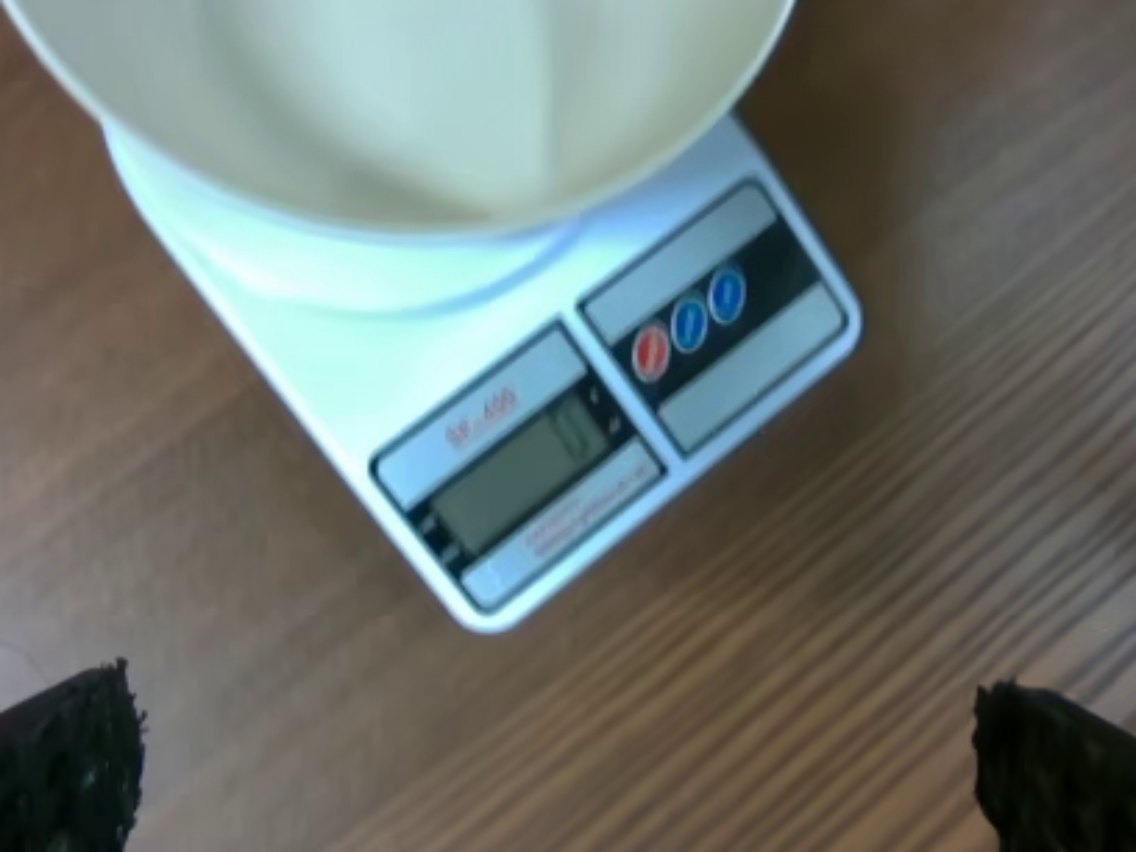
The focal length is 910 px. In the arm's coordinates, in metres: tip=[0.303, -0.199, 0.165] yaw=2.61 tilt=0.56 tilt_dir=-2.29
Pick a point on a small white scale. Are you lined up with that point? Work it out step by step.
Small white scale: pixel (519, 380)
Where the gripper would land: (511, 576)
Gap right in the image ≈ 0.001 m
Gap up in the image ≈ 0.055 m
Image right, in the arm's axes = (cos(yaw), sin(yaw)) = (cos(2.61), sin(2.61)) = (-0.862, 0.507)
Image up, in the arm's axes = (-sin(yaw), cos(yaw)) = (-0.507, -0.862)
Move = gap right × image right + gap up × image up = 0.001 × (-0.862, 0.507) + 0.055 × (-0.507, -0.862) = (-0.029, -0.047) m
New position = tip + move = (0.303, -0.199) + (-0.029, -0.047) = (0.274, -0.246) m
Length of the move = √((-0.029)² + (-0.047)²) = 0.055 m
Lined up (within 0.02 m)? 0.055 ≥ 0.02, so no
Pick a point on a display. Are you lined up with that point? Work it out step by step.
Display: pixel (552, 449)
Where the gripper would land: (511, 576)
Gap right in the image ≈ 0.011 m
Gap up in the image ≈ 0.035 m
Image right, in the arm's axes = (cos(yaw), sin(yaw)) = (cos(2.61), sin(2.61)) = (-0.862, 0.507)
Image up, in the arm's axes = (-sin(yaw), cos(yaw)) = (-0.507, -0.862)
Move = gap right × image right + gap up × image up = 0.011 × (-0.862, 0.507) + 0.035 × (-0.507, -0.862) = (-0.027, -0.025) m
New position = tip + move = (0.303, -0.199) + (-0.027, -0.025) = (0.276, -0.224) m
Length of the move = √((-0.027)² + (-0.025)²) = 0.037 m
Lined up (within 0.02 m)? 0.037 ≥ 0.02, so no
